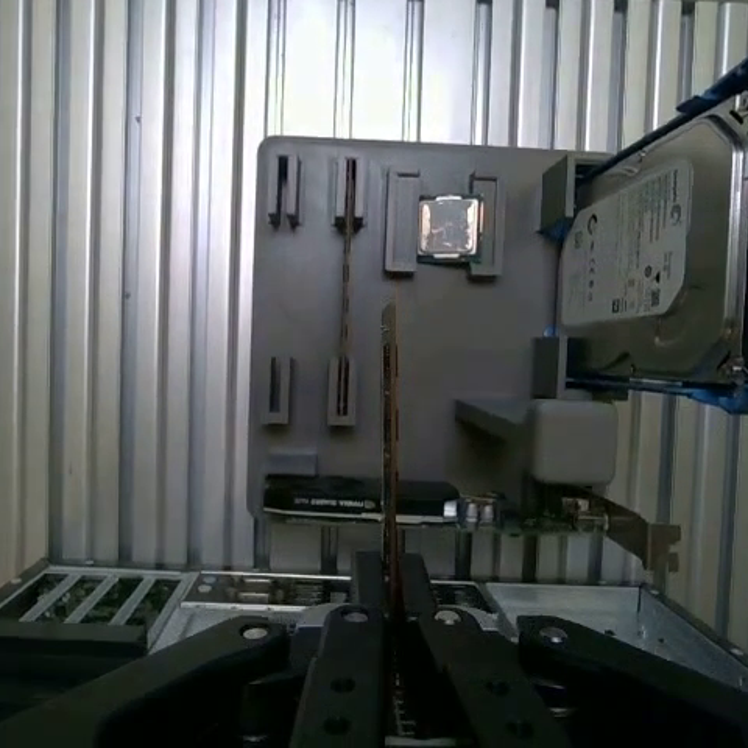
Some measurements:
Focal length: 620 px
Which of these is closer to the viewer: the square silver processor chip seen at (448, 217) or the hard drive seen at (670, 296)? The hard drive
